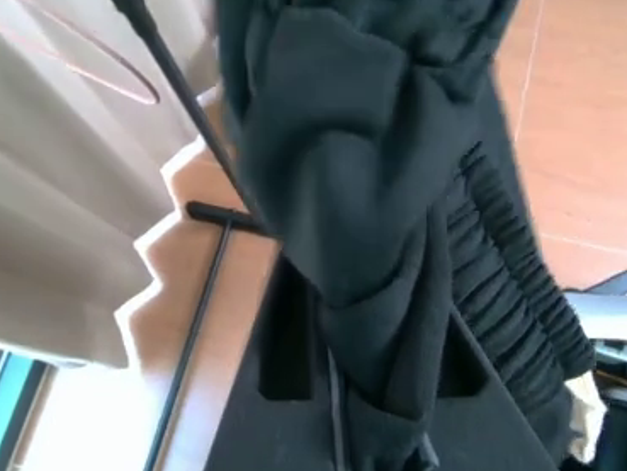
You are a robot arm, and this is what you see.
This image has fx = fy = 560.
[request] The spot at [19, 65] or the spot at [179, 327], which one's closer? Reply in plain English.
[reply] The spot at [19, 65] is closer.
[request] Which is at less depth: the spot at [583, 279] or the spot at [39, 192]? Reply in plain English.
[reply] It's the spot at [39, 192].
[request] How far apart are the spot at [179, 327] and the spot at [70, 12] in real space, point to point? Reply in plain English.
[reply] ~2.3 ft
[request] Check: the spot at [109, 415] nearer than 7 ft to camera?
[reply] yes
[request] How much distance separates the camera from the spot at [203, 237]? Reply in plain English.
[reply] I'd estimate 4.4 ft.
[request] Could you estimate how far the spot at [70, 12] is from the camera? Reply in plain English.
[reply] 2.7 ft.
[request] Estimate, in the real 3D scene, the distance from the spot at [583, 279] to the spot at [39, 192]. Reply in plain English.
[reply] Roughly 3.7 ft in a straight line.
